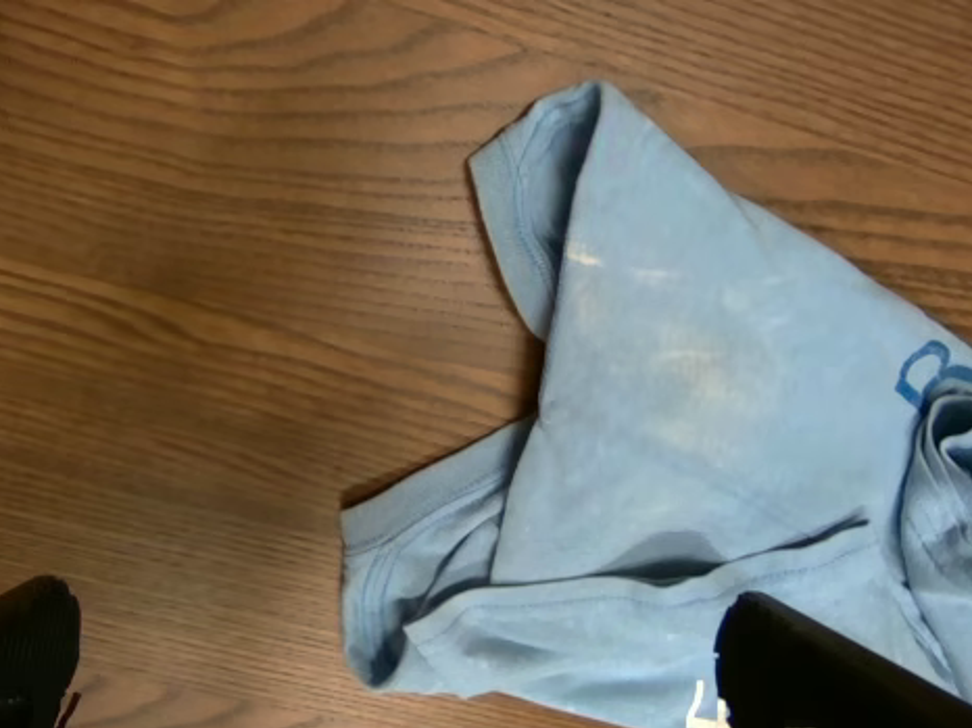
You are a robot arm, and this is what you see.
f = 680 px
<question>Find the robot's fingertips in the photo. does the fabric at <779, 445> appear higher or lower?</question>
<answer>higher</answer>
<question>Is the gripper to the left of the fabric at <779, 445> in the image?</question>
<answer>yes</answer>
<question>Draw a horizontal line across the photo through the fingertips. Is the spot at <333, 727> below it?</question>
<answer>yes</answer>
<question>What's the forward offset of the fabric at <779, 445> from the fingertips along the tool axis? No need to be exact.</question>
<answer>roughly 15 cm</answer>
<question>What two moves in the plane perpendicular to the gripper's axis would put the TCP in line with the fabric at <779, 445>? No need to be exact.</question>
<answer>right: 15 cm, down: 7 cm</answer>
